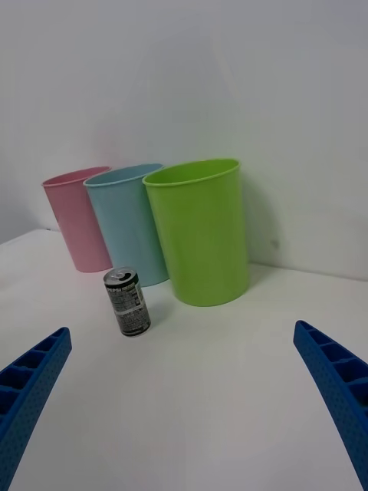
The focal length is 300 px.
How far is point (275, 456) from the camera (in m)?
0.29
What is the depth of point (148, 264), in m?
0.61
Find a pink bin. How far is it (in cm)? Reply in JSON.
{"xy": [70, 203], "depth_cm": 65.7}
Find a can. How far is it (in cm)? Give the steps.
Location: (124, 290)
Opposite edges: (117, 267), (137, 335)
Apparent size = sqrt((137 - 117)^2 + (335 - 267)^2) = 71 px
Physical size: about 11.2 cm
Distance from the camera = focal length * physical size / apparent size = 300 * 11.2 / 71 = 47.3 cm
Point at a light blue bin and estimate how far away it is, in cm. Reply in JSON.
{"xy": [122, 207], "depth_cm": 55.5}
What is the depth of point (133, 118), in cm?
65.6
